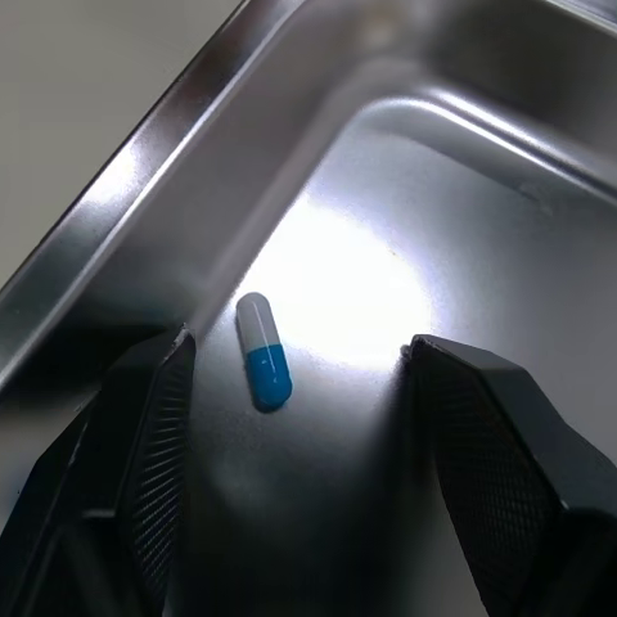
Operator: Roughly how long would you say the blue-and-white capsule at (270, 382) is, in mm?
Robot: Estimated 24 mm.
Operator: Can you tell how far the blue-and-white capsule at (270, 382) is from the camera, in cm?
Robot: Approximately 9.7 cm.
